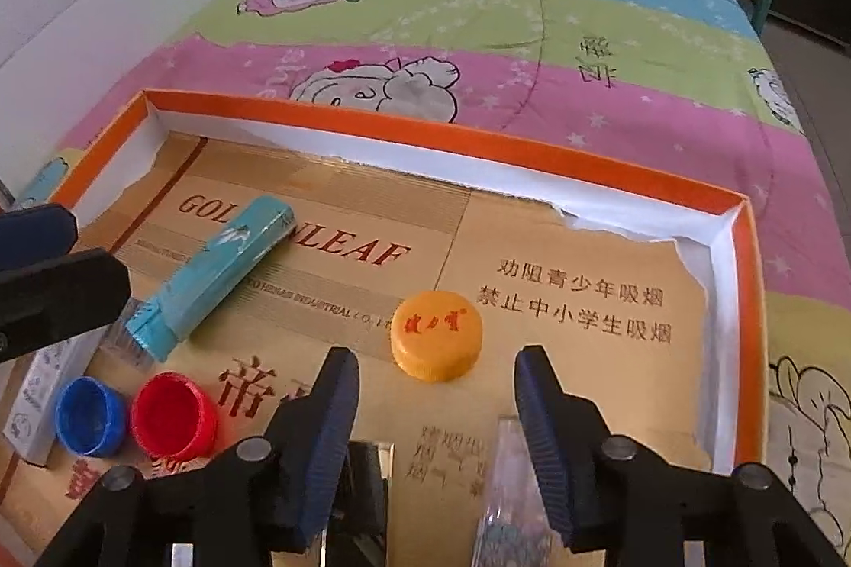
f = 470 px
### is the orange cap at (438, 326) thinner than 60 mm across
(1) Yes
(2) No
1

